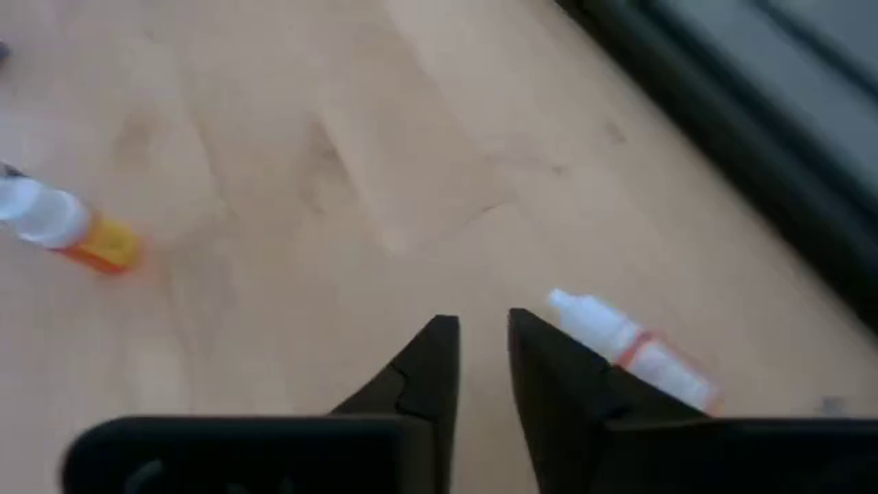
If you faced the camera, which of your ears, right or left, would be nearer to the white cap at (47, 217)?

right

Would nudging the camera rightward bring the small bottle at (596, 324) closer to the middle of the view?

yes

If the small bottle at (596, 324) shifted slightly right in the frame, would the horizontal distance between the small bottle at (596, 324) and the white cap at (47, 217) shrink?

no

